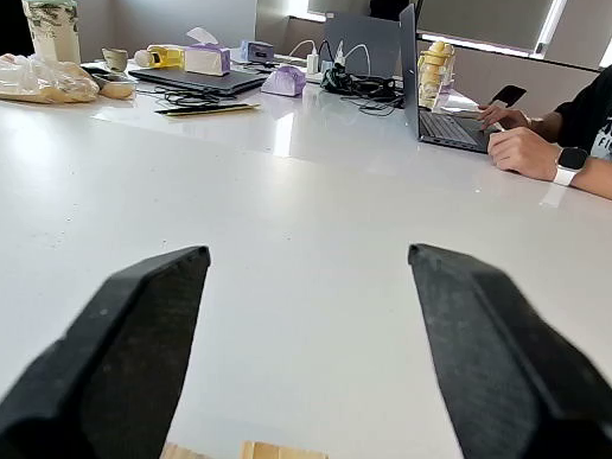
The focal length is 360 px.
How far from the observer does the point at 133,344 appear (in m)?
0.07

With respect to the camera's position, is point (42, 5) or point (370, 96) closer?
point (42, 5)

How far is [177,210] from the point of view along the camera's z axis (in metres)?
0.32

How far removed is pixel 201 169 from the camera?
1.342 feet

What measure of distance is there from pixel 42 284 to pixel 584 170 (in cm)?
70.7

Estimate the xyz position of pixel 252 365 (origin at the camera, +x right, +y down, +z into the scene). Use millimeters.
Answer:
(-29, 73, 194)

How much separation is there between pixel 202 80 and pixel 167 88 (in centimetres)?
9.5

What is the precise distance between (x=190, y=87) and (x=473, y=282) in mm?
803

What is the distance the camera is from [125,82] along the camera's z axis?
2.076 feet

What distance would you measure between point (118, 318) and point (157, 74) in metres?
0.87

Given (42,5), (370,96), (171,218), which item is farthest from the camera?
(370,96)

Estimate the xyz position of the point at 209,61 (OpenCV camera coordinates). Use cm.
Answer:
(-23.1, -40.5, 88.5)

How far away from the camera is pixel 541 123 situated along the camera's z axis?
87.4cm

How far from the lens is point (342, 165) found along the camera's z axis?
0.49 meters

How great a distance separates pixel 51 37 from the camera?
0.61m

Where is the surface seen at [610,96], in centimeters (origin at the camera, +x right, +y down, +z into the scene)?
(65.5, -28.6, 74.5)

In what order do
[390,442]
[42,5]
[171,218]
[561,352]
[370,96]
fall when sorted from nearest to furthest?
1. [561,352]
2. [390,442]
3. [171,218]
4. [42,5]
5. [370,96]

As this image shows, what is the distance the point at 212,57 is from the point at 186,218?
703 mm

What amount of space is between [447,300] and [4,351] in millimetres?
206

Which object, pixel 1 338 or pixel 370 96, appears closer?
pixel 1 338

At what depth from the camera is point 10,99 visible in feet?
1.70

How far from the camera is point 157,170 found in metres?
0.39

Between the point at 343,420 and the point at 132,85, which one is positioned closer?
the point at 343,420
